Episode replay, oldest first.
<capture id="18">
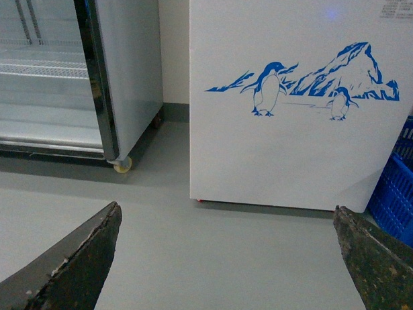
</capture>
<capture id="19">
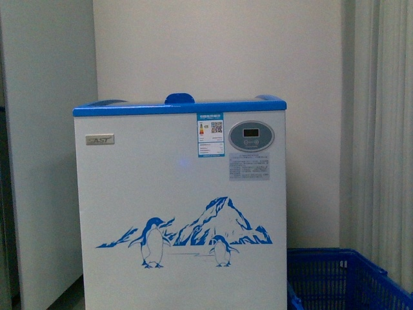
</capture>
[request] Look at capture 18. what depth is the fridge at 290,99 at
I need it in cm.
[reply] 59.5 cm
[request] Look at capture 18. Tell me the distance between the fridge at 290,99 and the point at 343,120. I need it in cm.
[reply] 13.0 cm
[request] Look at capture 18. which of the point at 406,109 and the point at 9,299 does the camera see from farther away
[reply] the point at 406,109
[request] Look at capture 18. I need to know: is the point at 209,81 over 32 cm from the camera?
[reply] yep
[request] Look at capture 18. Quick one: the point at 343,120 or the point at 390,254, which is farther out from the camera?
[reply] the point at 343,120
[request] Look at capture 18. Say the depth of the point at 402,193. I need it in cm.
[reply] 66.0 cm
